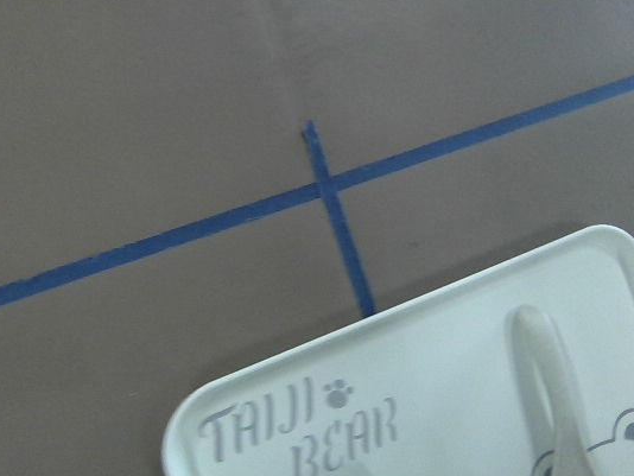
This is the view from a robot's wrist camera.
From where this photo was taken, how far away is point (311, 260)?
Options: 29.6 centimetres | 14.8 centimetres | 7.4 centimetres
29.6 centimetres

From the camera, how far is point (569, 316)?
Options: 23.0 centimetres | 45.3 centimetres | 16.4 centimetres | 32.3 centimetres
32.3 centimetres

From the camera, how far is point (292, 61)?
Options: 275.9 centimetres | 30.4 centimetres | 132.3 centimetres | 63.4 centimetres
30.4 centimetres

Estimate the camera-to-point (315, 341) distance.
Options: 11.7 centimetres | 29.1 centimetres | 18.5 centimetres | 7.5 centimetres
29.1 centimetres

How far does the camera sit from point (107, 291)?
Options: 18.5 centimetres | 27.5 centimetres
27.5 centimetres

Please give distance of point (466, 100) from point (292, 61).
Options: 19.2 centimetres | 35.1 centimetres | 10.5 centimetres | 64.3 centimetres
10.5 centimetres

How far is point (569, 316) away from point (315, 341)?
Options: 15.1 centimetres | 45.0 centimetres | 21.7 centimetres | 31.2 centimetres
15.1 centimetres

